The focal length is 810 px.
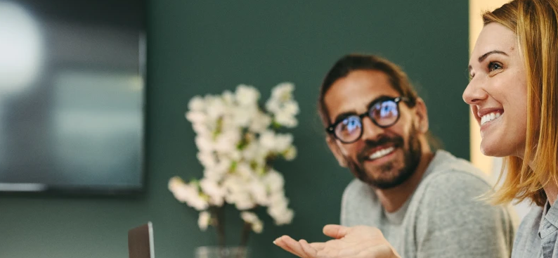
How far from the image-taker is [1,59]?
2792 millimetres

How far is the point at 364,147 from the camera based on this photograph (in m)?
2.24

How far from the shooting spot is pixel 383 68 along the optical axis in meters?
2.34

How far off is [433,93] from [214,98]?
84 centimetres

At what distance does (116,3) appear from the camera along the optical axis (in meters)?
2.90

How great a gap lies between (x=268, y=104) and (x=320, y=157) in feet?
0.91

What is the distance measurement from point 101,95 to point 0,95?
0.32 metres

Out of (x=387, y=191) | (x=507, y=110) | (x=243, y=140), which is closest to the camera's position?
(x=507, y=110)

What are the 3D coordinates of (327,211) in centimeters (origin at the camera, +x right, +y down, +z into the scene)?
(18, 30, 294)

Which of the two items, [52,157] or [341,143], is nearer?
[341,143]

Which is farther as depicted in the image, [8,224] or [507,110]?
[8,224]

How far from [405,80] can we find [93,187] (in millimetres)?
1138

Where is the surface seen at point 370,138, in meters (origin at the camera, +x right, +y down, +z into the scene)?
(0.25, 0.03, 2.24)

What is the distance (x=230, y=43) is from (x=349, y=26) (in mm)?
456

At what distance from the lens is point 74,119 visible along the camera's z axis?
281 centimetres

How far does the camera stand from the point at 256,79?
2.98m

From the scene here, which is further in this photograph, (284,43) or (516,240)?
(284,43)

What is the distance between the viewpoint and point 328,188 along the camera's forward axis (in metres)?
2.95

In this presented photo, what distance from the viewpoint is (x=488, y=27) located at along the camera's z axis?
1.53 metres

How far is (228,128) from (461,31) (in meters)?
1.04

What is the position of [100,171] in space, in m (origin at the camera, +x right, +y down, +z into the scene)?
(-0.60, 0.15, 2.80)

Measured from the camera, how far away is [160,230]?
2872mm

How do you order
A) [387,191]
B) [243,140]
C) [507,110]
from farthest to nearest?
[243,140], [387,191], [507,110]
